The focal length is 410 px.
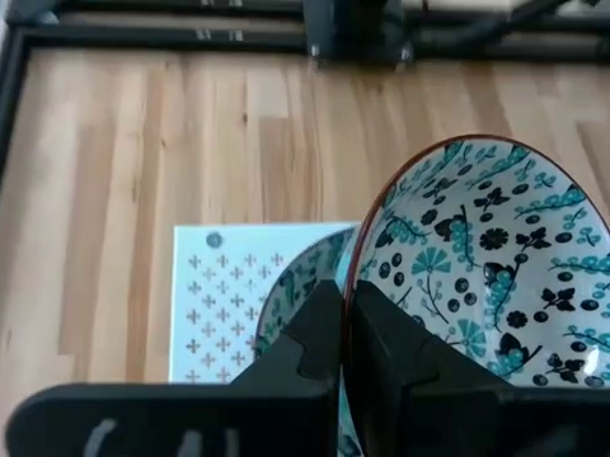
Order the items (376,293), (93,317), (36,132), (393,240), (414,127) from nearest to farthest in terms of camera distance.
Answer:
(376,293), (393,240), (93,317), (36,132), (414,127)

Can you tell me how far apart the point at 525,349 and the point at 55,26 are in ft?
1.721

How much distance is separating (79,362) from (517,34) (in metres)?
0.615

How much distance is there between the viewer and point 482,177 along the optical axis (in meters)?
0.140

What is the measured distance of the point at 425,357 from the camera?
0.217 ft

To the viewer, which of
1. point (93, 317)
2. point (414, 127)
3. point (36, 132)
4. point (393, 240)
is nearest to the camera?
point (393, 240)

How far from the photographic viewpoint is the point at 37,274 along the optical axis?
0.351 m

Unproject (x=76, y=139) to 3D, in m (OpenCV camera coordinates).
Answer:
(-0.223, -0.088, 0.405)

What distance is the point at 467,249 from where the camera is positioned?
5.96 inches

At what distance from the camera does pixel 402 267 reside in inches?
5.56

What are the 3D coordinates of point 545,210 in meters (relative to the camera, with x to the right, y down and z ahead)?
(0.086, -0.007, 0.144)

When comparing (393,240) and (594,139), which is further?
(594,139)

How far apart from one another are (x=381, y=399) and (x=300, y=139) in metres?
0.388

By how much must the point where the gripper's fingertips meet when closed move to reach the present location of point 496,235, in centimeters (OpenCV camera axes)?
(5.9, -1.7, 4.2)

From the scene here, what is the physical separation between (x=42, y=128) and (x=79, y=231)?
11.9 cm

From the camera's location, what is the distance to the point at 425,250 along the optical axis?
5.73 inches

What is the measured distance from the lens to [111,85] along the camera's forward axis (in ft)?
1.426

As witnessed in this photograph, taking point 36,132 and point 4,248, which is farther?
point 36,132

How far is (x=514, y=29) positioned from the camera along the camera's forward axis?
1.570 feet

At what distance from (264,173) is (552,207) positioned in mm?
306

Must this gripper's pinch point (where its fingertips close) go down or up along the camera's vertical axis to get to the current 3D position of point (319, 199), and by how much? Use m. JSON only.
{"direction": "up", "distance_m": 0.049}

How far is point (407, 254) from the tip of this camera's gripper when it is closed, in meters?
0.042

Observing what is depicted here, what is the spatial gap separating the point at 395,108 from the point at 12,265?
0.412 meters

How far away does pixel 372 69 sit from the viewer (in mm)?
491

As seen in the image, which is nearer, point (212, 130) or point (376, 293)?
point (376, 293)

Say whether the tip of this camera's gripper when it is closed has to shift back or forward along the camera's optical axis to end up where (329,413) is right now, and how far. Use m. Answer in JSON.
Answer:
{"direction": "back", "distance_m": 0.073}

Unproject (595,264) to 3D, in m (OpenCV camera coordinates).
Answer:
(0.103, 0.013, 0.143)
